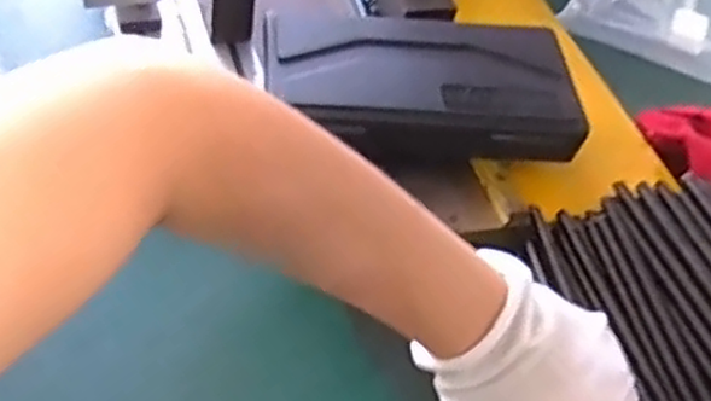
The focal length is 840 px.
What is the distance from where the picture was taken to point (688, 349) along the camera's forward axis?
0.472m

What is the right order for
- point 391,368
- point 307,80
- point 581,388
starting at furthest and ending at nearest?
point 307,80
point 391,368
point 581,388

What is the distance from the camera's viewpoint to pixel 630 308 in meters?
0.498

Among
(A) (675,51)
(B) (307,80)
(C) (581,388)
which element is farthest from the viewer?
(A) (675,51)

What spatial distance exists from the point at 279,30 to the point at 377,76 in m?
0.074

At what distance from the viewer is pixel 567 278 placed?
530mm

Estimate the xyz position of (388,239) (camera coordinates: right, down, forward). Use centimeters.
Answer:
(1.2, 1.5, 32.6)

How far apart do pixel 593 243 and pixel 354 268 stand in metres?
0.242

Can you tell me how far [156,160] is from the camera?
9.78 inches

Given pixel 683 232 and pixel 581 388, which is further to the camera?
pixel 683 232

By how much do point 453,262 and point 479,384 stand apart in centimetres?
7.3

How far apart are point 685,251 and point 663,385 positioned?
2.93 inches

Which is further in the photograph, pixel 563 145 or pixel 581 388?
pixel 563 145

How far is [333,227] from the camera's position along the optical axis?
31.3 centimetres

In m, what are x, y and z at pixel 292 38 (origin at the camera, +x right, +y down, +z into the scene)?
(-0.042, -0.105, 0.550)

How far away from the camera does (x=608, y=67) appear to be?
810 mm

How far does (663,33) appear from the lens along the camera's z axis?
0.714 metres

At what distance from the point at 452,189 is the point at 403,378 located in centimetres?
13.9

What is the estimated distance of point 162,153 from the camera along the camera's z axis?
0.819 ft

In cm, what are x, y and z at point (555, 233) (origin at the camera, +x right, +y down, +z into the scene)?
(12.0, 2.1, 53.9)

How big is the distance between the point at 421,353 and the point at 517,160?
18.8cm

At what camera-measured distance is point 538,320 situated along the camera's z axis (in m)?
0.391

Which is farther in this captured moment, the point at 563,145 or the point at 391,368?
the point at 563,145
